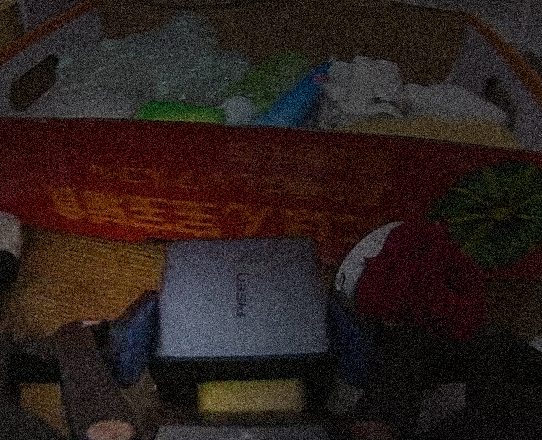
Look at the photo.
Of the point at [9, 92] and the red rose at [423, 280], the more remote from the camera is the point at [9, 92].
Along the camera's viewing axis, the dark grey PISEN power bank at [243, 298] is 12.3 centimetres out.
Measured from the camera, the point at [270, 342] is 11.2 centimetres away.
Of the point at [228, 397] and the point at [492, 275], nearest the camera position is the point at [228, 397].
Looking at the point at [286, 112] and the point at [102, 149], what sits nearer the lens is the point at [102, 149].
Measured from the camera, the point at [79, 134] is 16.7 centimetres away.
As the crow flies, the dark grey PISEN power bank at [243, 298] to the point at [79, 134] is 10.0 centimetres.
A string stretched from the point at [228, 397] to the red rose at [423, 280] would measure 6.9 centimetres.
